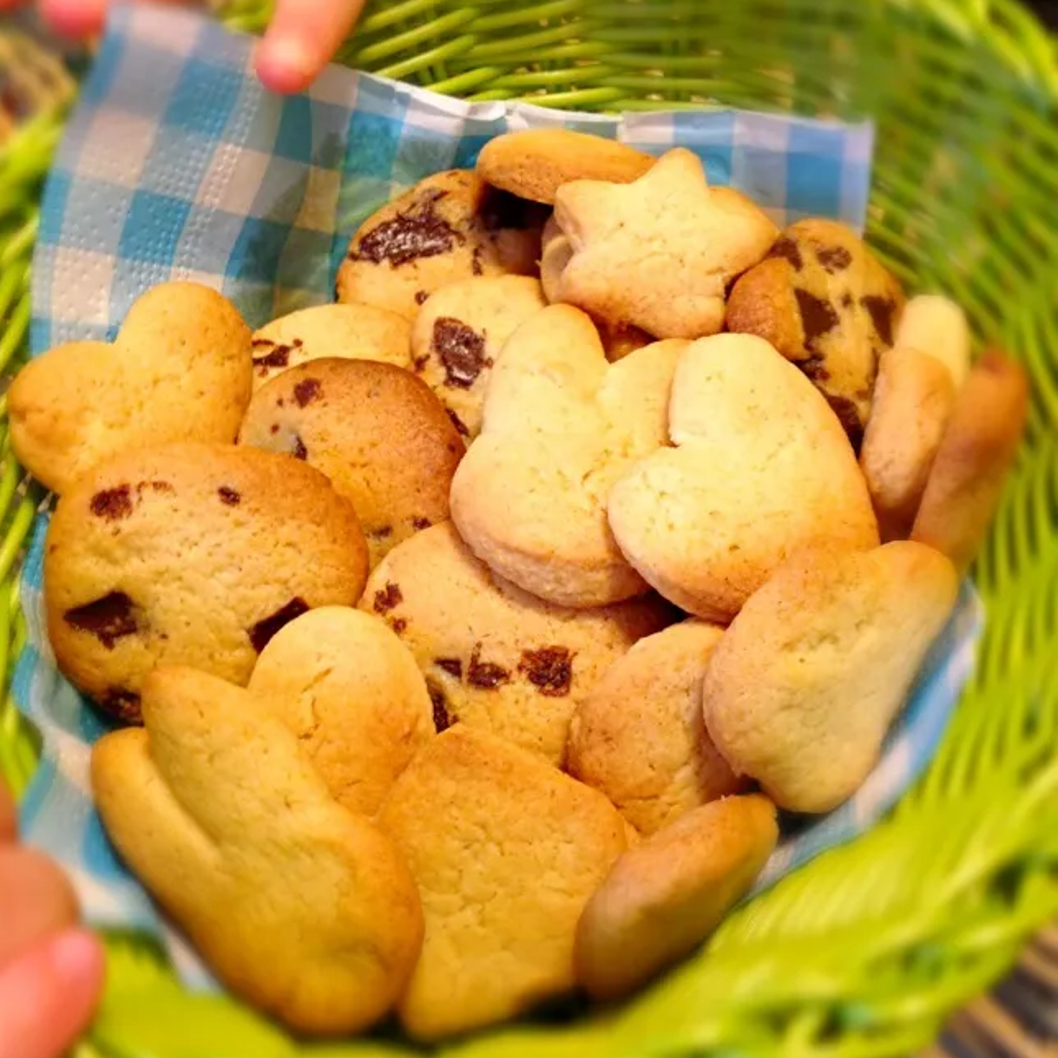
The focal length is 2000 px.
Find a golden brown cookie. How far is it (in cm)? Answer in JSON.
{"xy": [260, 858], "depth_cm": 31.4}
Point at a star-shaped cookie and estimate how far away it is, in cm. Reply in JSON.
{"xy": [659, 247], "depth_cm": 36.4}
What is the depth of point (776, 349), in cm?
35.5
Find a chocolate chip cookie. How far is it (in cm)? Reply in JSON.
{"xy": [189, 564], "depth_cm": 34.5}
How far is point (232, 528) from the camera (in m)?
0.345
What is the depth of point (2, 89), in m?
0.511
